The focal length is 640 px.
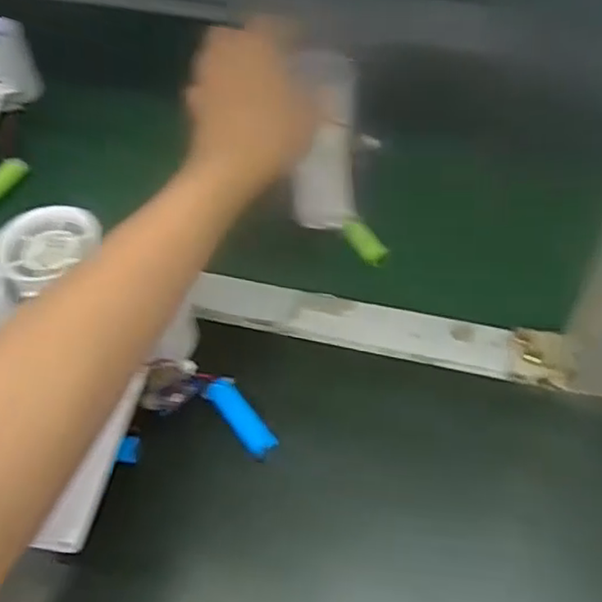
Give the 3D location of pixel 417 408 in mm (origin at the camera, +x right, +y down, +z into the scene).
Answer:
(116, 107, 634)

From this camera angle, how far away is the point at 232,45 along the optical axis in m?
0.397

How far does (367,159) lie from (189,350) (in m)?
0.357

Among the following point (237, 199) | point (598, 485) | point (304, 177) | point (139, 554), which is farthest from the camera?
point (598, 485)

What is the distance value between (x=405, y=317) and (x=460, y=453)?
0.929 feet

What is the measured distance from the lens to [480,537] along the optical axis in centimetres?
60.9

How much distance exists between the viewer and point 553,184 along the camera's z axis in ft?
2.035

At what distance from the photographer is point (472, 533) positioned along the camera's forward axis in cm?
61.1

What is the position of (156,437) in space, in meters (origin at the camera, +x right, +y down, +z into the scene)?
(-0.117, 0.111, 0.531)

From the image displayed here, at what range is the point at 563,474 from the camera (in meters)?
0.595

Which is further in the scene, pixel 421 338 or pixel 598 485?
pixel 598 485

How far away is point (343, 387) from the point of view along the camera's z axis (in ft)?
2.051

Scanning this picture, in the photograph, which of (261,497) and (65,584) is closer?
(65,584)

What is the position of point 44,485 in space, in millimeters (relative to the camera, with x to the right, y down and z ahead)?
(-100, 72, 258)

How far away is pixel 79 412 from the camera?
0.268 meters

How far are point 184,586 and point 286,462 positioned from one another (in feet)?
0.444

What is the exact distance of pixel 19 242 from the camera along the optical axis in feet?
1.267

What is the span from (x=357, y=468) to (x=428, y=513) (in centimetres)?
8.2

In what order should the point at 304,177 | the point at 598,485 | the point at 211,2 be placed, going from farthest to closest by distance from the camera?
the point at 211,2 > the point at 598,485 > the point at 304,177

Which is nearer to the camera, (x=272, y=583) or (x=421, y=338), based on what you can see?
(x=421, y=338)

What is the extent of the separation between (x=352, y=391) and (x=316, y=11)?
0.406 m

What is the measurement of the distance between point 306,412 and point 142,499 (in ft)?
0.554

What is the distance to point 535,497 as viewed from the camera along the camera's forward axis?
603mm
